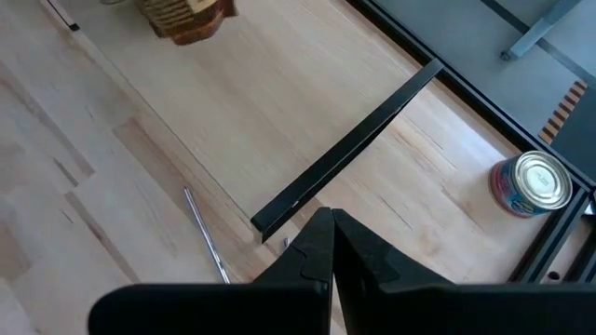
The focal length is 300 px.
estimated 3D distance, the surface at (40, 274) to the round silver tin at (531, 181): 0.587 m
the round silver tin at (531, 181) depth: 0.381 m
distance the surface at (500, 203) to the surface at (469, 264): 0.099 m
